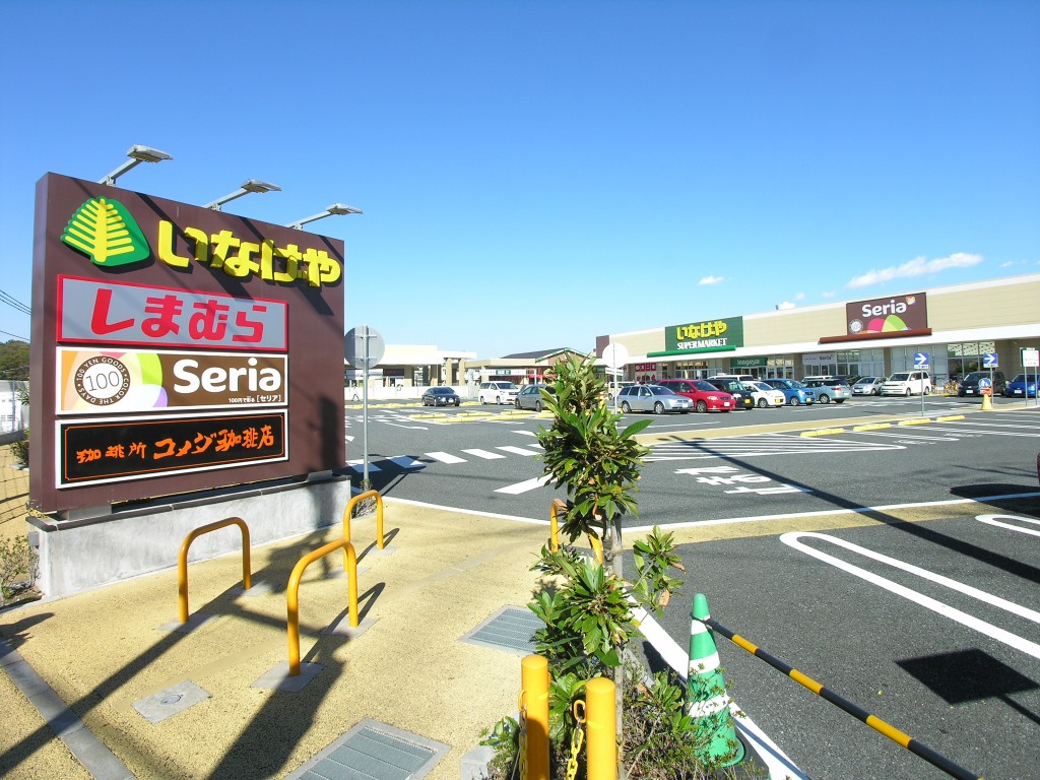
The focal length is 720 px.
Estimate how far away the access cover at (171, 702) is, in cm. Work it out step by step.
Edge pixels: (140, 715), (201, 687)
Physical size ≈ 34.1 cm
Size in pixels = √((201 - 140)² + (715 - 687)²) = 67 px
Distance = focal length × physical size / size in pixels = 720 × 34.1 / 67 = 366.4 cm
